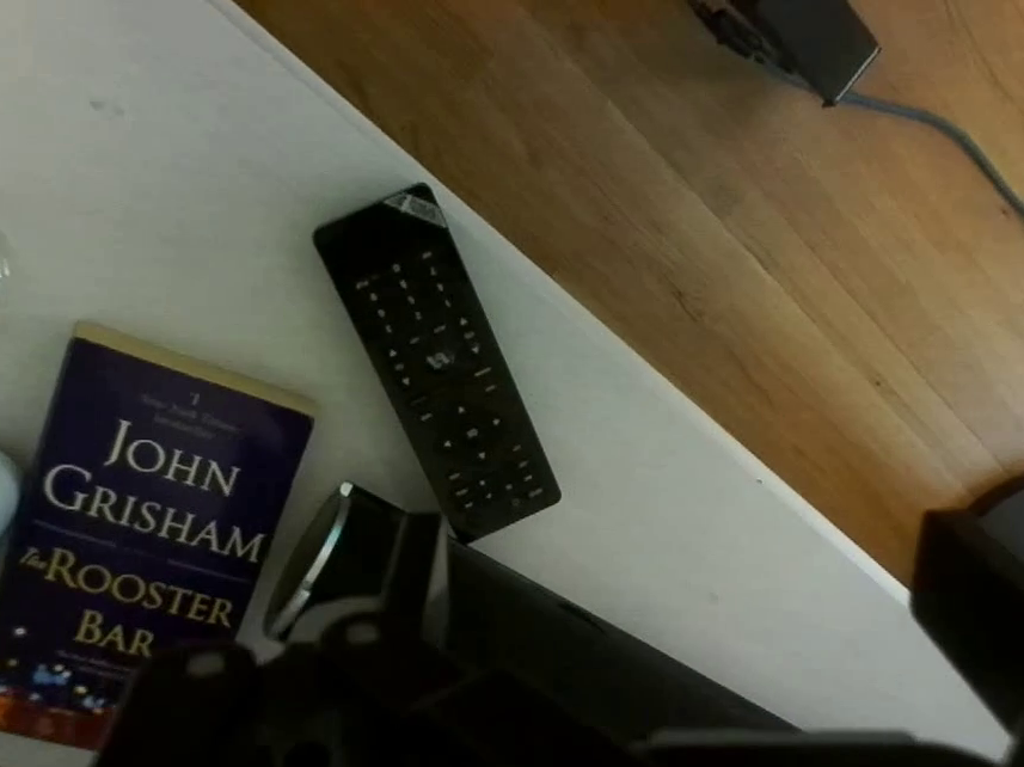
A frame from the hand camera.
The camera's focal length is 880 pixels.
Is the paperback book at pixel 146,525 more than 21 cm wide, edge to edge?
no

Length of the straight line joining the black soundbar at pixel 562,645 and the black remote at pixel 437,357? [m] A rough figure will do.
About 0.15 m apart.

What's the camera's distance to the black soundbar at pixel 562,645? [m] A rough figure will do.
Looks like 0.42 m.

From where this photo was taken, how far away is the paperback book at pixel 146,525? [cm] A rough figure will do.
It's about 39 cm away.

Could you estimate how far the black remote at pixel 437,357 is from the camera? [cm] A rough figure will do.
Estimated at 39 cm.

